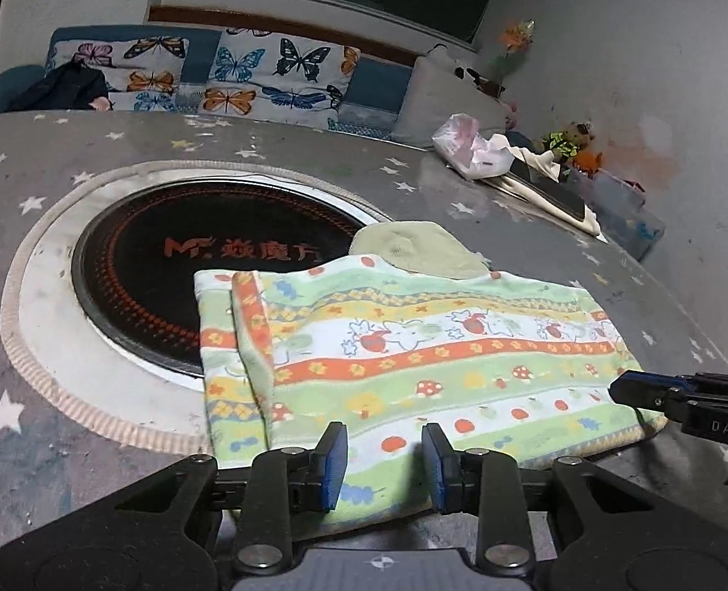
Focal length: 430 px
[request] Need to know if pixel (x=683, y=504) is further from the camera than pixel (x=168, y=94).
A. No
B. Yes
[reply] A
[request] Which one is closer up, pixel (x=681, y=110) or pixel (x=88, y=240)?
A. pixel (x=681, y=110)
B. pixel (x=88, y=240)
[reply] B
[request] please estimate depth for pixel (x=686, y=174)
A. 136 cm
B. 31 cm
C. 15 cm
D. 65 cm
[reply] A
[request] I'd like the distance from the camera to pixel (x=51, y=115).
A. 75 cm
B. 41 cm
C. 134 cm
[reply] B
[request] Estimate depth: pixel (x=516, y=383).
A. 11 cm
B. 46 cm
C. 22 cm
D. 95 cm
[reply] C
